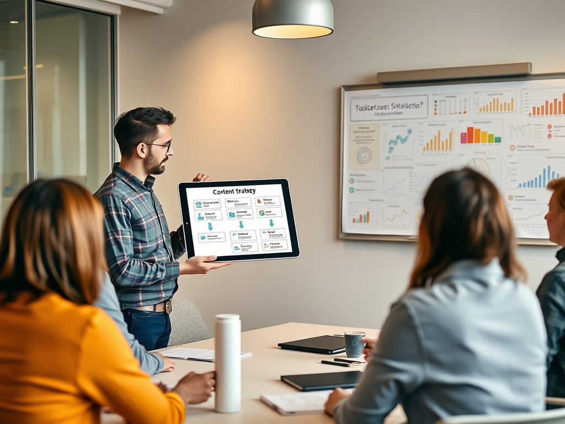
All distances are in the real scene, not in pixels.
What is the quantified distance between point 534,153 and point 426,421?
8.22 ft

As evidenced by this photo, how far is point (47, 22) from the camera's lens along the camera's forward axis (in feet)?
14.3

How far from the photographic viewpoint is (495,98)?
3.60 meters

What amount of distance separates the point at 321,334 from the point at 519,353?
1.60 metres

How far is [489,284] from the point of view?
1374 mm

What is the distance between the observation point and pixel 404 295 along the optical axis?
1.38m

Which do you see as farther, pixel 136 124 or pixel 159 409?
pixel 136 124

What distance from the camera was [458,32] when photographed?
12.1ft

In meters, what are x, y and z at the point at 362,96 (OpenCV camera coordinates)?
(0.49, -0.71, 3.95)

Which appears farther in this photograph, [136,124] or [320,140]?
[320,140]

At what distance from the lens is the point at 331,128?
407cm

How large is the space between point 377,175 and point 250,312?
1.29 m

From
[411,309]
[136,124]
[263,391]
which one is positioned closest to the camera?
[411,309]

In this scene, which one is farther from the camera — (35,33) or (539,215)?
(35,33)

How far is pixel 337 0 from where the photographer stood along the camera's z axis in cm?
404

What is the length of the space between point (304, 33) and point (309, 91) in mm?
1499

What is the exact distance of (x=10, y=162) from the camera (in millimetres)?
4168

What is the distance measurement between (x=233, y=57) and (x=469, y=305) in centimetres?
342

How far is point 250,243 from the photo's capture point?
3016 mm

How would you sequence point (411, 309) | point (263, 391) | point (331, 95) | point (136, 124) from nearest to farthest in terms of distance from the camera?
point (411, 309)
point (263, 391)
point (136, 124)
point (331, 95)

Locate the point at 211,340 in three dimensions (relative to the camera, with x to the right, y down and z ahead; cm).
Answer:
(-31, 56, 279)

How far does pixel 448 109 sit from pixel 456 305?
2.58 metres

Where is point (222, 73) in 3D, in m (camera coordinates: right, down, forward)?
(-0.42, -0.96, 4.47)
